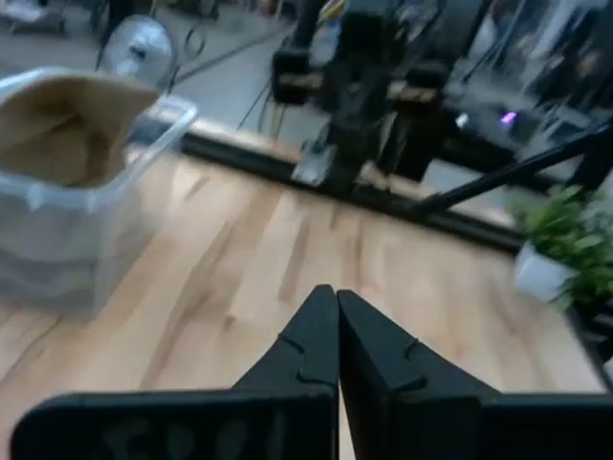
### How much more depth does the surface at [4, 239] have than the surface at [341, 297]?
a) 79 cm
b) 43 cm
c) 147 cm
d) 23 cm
d

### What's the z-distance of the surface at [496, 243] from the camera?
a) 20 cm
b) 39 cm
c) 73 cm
c

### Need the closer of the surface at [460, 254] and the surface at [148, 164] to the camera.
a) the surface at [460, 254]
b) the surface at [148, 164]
b

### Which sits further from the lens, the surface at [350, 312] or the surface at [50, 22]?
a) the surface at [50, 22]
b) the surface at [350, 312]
a

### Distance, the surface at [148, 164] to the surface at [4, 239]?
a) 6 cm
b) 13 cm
b

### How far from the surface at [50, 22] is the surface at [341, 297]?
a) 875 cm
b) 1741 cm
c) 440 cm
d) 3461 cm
c

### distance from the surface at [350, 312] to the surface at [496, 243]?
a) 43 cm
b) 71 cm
b

